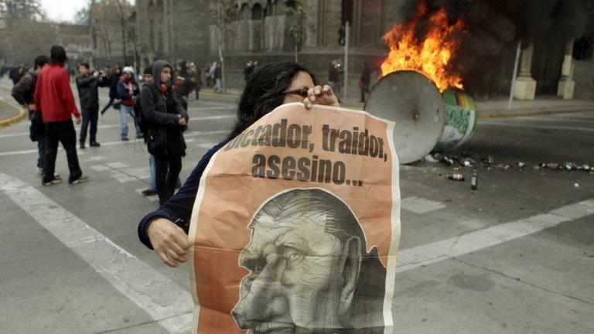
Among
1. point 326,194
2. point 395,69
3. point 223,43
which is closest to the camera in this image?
point 326,194

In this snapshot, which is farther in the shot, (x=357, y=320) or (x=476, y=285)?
(x=476, y=285)

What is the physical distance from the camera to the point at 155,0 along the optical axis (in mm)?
41656

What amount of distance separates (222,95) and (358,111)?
24.9 meters

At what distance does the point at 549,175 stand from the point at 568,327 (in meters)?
5.89

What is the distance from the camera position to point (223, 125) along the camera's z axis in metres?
13.9

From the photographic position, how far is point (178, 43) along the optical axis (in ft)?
125

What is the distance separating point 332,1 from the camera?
2517 cm

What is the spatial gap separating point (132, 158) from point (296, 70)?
8047 mm

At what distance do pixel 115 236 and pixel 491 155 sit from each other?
8.13 meters

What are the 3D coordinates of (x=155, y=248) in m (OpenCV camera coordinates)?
(-0.50, 0.29, 1.64)

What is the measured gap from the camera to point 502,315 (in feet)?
11.5

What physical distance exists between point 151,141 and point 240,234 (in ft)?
15.0

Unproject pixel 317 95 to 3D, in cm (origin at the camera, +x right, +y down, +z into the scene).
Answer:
(7, -26, 166)

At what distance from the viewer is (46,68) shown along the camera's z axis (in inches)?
279

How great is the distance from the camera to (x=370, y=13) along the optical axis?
25.8m

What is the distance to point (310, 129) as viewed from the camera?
5.11 ft

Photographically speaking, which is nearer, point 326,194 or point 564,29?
point 326,194

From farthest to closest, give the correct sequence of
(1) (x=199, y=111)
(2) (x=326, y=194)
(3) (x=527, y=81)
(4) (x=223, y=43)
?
(4) (x=223, y=43) > (3) (x=527, y=81) > (1) (x=199, y=111) > (2) (x=326, y=194)

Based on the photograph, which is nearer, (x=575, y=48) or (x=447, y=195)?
(x=447, y=195)

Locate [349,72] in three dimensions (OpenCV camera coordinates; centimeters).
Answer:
(286, -512, 2511)

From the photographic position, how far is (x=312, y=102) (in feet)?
5.31

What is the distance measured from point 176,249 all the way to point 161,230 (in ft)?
0.32
